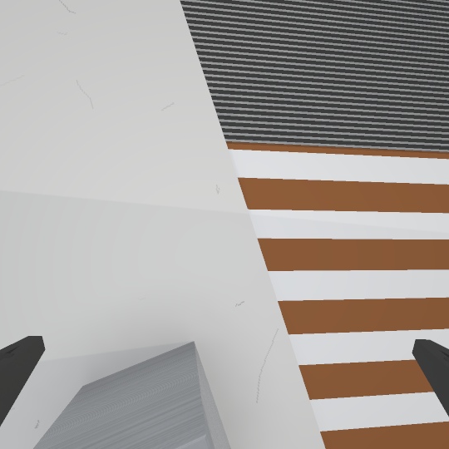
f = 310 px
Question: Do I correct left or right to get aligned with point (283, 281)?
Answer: right

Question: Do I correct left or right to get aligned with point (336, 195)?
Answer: right

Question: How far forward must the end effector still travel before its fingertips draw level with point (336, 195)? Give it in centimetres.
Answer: 11.1cm more.

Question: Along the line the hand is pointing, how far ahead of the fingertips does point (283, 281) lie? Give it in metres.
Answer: About 0.085m along the axis.

